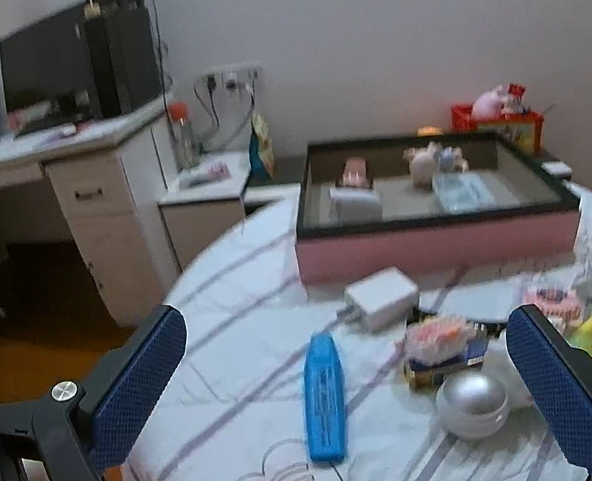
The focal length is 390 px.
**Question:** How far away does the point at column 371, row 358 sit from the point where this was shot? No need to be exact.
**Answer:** 27 centimeters

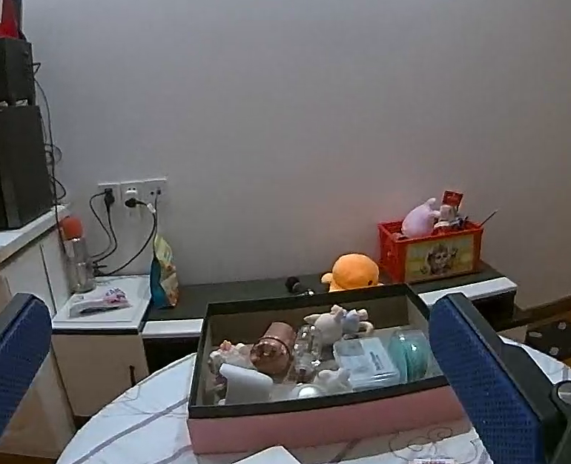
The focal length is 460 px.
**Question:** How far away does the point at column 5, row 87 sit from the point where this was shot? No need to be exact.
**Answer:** 111 centimeters

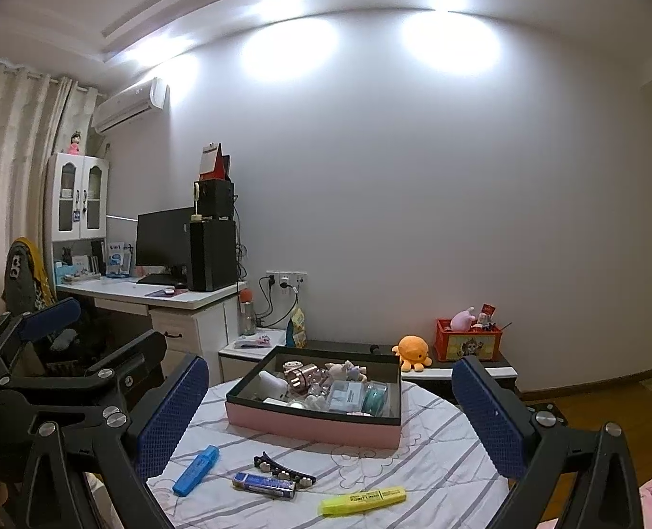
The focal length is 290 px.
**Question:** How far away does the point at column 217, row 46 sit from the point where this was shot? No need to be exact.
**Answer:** 161 centimeters

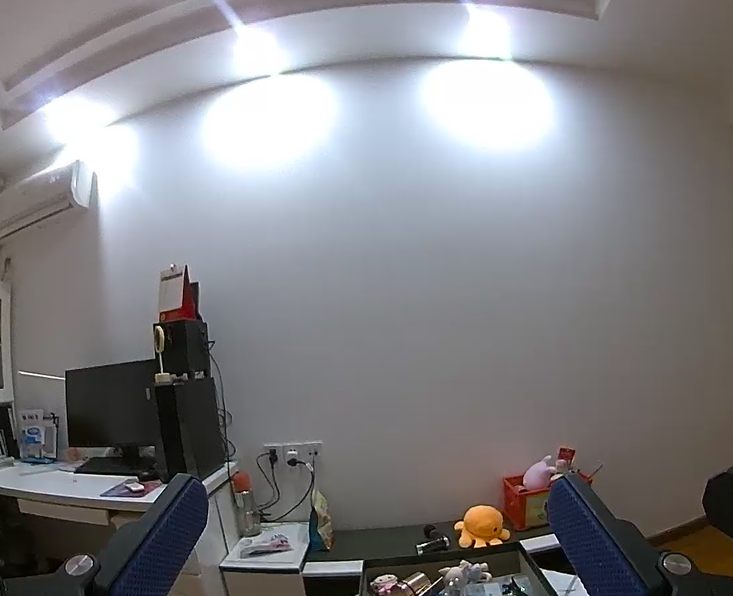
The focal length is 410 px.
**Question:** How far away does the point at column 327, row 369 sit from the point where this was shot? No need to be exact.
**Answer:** 160 centimeters

